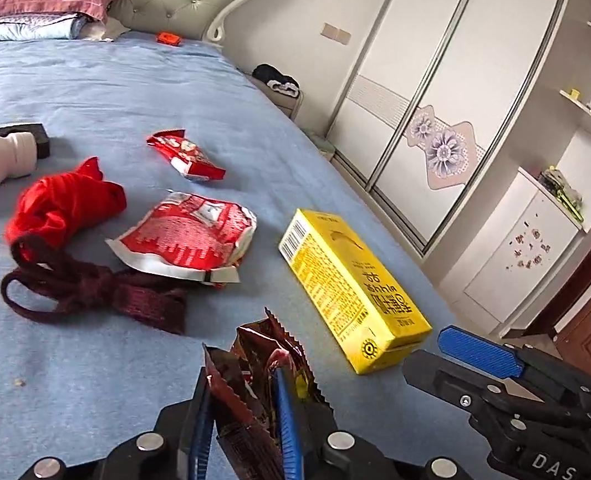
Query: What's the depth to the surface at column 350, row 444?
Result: 0.070 m
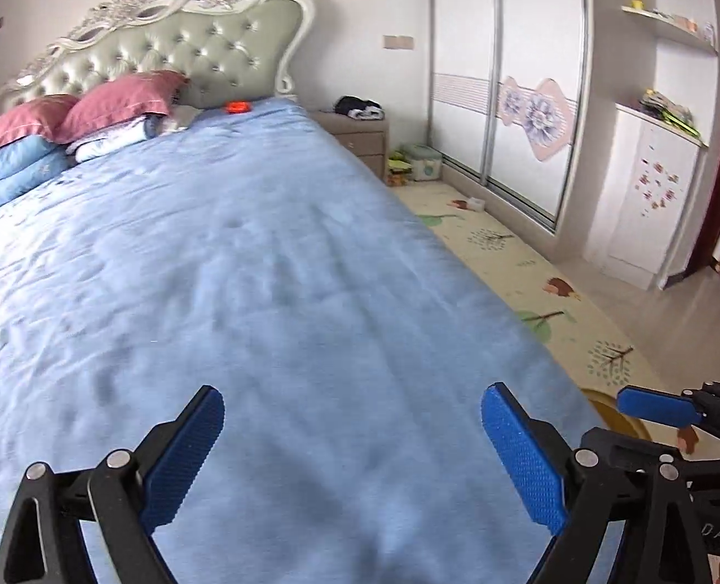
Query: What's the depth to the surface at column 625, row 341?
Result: 0.905 m
